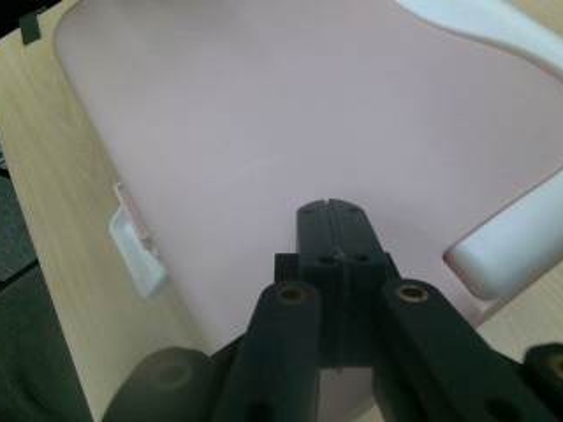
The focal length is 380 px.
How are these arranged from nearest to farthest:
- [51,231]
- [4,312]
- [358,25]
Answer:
[358,25]
[51,231]
[4,312]

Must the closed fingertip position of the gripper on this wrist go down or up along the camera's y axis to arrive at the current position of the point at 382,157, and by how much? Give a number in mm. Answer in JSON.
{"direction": "up", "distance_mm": 21}

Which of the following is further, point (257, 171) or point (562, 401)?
point (257, 171)

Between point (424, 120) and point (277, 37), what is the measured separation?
0.239ft

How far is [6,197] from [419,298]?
1423 millimetres

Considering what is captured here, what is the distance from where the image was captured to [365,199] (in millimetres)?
98

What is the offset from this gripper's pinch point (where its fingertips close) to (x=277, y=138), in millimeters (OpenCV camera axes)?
(-14, -29, 6)

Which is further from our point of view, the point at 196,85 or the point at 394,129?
the point at 196,85

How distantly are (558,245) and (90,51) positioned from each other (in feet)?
0.614

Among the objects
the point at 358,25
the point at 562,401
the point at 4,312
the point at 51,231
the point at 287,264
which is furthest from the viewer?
the point at 4,312

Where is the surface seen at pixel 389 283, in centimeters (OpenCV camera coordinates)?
(2.0, 1.4, 7.1)

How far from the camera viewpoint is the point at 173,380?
0.186ft

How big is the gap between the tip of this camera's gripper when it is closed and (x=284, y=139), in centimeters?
3.1

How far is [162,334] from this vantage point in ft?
0.901

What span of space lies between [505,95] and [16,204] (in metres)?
1.377

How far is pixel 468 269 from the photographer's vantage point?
0.286ft

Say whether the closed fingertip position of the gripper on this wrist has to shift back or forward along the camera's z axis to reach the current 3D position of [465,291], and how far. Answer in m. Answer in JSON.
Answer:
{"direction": "back", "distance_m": 0.026}

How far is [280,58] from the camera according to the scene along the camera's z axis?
0.139 meters

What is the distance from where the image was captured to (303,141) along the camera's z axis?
0.373 ft

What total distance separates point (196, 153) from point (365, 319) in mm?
77

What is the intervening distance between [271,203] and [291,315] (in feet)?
0.148

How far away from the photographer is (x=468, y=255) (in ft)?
0.288

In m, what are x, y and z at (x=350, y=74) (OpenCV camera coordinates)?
(0.023, -0.044, 0.124)

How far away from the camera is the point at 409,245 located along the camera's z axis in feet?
0.296

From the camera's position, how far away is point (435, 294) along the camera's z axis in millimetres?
68

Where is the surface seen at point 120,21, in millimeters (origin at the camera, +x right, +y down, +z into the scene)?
(-70, -82, 167)

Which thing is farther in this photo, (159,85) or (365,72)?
(159,85)
